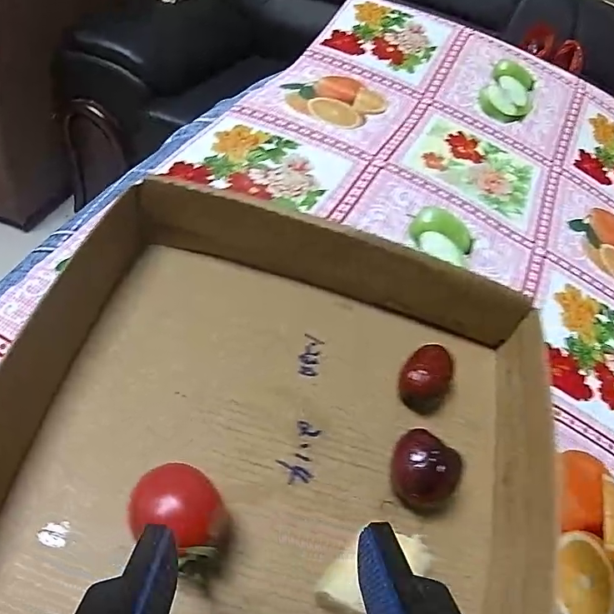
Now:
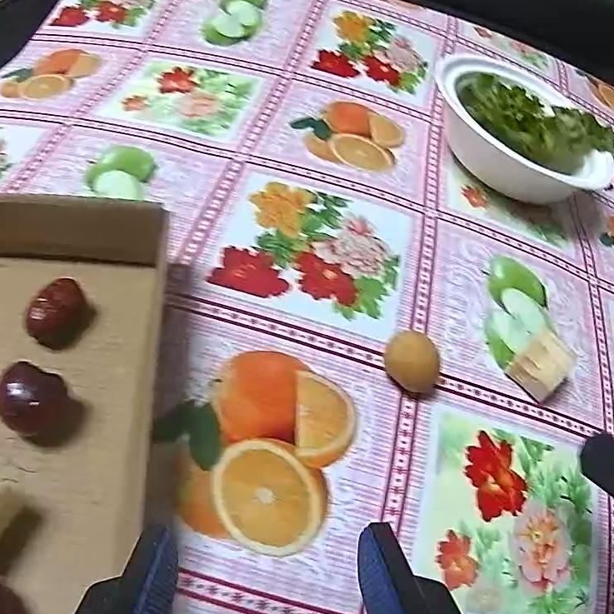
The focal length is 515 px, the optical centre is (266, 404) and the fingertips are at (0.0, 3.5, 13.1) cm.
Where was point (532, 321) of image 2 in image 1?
out of view
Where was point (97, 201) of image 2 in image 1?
[463, 272]
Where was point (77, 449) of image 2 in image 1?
[452, 523]
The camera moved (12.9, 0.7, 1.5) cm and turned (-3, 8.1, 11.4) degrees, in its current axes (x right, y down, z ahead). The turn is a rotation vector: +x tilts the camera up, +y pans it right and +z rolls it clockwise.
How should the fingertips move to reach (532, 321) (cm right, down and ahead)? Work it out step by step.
Match in image 1: out of view, so can't triangulate
Estimated depth ≈ 26.5 cm
Right of the camera ≈ 15.3 cm
Down from the camera ≈ -4.8 cm
From the fingertips = (right, down, depth) - fingertips = (15.3, -4.8, 26.5) - (0.0, 3.5, 13.1) = (15.3, -8.3, 13.4) cm
Between the fingers? no
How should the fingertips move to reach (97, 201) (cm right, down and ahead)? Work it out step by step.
Match in image 1: (463, 272)
Lens distortion: too large to triangulate
Estimated depth ≈ 21.4 cm
Right of the camera ≈ -7.7 cm
Down from the camera ≈ -9.3 cm
From the fingertips = (right, down, depth) - fingertips = (-7.7, -9.3, 21.4) - (0.0, 3.5, 13.1) = (-7.7, -12.8, 8.3) cm
Between the fingers? no
